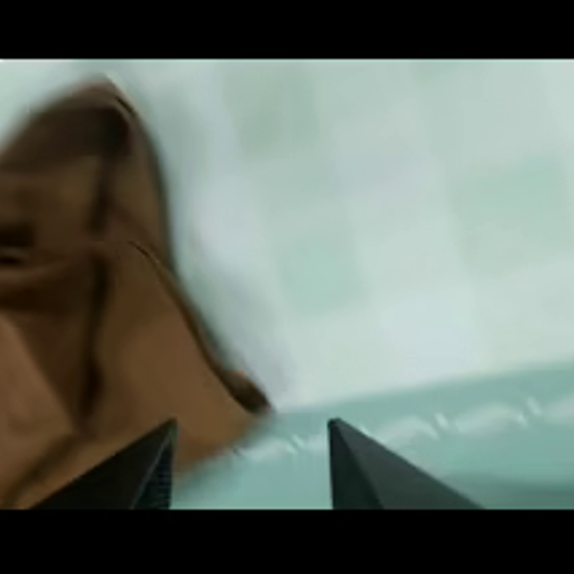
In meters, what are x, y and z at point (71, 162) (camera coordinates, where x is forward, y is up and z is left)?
(0.305, 0.063, 0.108)

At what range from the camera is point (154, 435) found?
0.566 feet

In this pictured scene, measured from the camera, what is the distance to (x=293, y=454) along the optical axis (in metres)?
0.306

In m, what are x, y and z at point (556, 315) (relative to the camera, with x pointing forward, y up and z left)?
(0.234, -0.011, -0.099)

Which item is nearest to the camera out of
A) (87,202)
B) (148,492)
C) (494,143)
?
(148,492)

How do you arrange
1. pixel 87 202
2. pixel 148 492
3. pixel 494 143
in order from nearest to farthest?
1. pixel 148 492
2. pixel 494 143
3. pixel 87 202

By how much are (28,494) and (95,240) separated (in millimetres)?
150

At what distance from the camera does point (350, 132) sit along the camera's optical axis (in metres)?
0.260

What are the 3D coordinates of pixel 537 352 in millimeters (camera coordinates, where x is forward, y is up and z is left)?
(239, -25, -95)

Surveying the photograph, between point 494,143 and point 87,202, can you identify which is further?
point 87,202

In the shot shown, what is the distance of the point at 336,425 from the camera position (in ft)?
0.622

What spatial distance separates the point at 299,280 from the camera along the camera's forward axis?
0.284 meters

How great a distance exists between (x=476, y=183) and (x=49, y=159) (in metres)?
0.204

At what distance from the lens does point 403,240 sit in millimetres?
257

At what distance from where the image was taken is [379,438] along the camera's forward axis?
0.923 feet

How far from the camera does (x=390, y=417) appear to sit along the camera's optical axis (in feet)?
0.903

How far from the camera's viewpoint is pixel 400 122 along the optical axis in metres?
0.249

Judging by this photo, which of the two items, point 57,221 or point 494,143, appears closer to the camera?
point 494,143

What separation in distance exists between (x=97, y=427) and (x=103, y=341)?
0.158 ft

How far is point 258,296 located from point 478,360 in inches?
4.11

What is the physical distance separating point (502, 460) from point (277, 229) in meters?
0.137

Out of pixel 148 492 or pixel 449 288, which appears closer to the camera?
pixel 148 492

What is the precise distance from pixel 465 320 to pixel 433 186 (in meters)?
0.055
